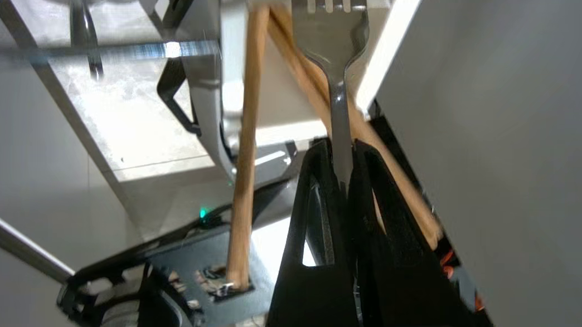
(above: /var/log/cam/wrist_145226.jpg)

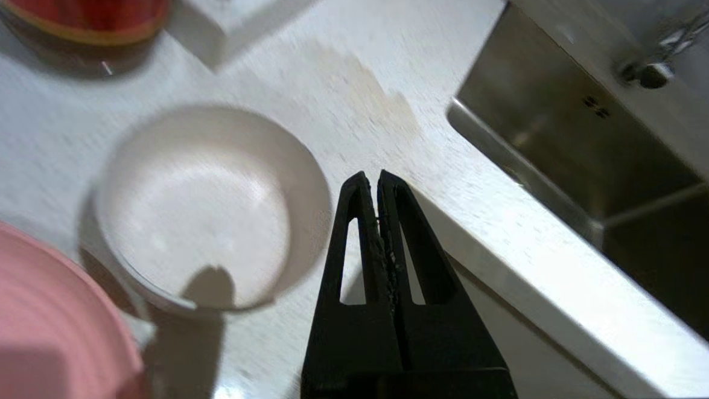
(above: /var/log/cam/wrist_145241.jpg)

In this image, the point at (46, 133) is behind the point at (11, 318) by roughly 46 millimeters.
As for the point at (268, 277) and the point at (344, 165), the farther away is the point at (344, 165).
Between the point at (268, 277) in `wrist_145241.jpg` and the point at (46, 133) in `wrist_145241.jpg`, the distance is 153 millimeters.
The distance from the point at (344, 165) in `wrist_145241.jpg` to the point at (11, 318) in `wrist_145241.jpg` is 218 millimeters.
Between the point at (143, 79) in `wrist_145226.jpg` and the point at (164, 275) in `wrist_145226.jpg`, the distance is 699 millimeters.
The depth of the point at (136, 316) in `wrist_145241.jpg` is 205 millimeters.
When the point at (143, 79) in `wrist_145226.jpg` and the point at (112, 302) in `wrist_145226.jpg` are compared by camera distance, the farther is the point at (143, 79) in `wrist_145226.jpg`.
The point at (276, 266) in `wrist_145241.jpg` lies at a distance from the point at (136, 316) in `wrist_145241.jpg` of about 82 millimeters.
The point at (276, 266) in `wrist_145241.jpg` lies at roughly 249 millimeters from the camera.
